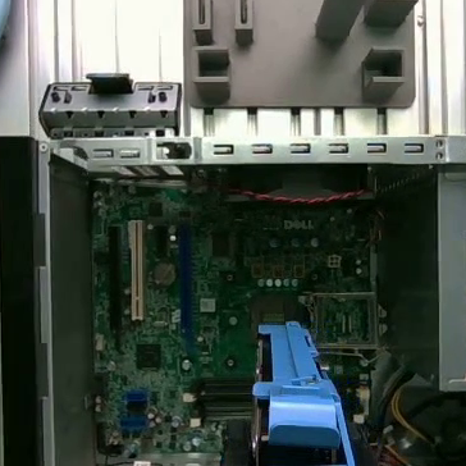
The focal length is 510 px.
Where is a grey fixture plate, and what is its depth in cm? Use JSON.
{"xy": [296, 17], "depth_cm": 45.7}
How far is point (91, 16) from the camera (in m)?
0.461
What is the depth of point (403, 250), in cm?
37.9
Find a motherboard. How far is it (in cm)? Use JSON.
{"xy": [214, 292], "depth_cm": 44.4}
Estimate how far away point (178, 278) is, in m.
0.443
